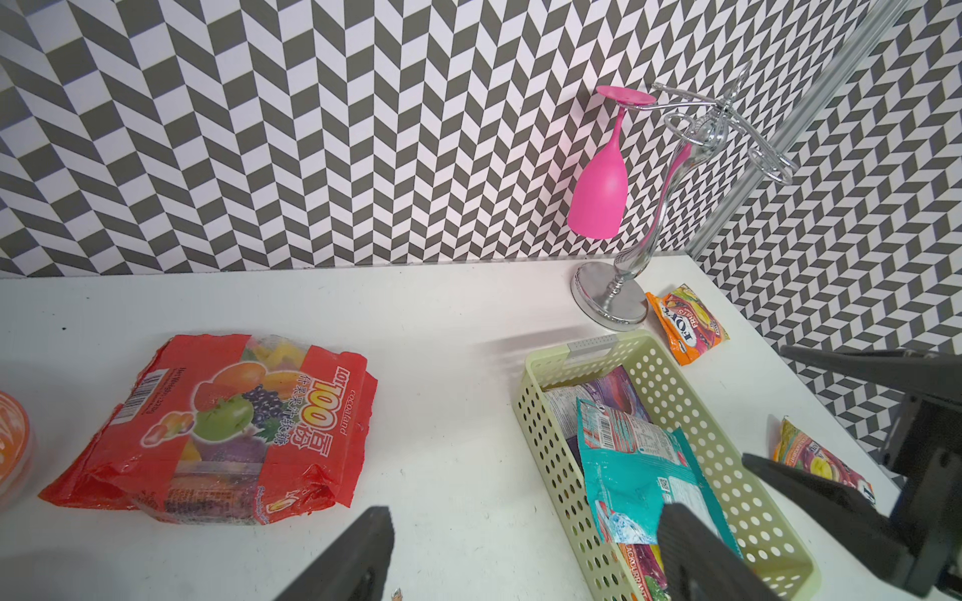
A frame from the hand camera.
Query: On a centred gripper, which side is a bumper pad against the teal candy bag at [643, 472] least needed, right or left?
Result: left
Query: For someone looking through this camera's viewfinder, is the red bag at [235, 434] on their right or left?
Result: left
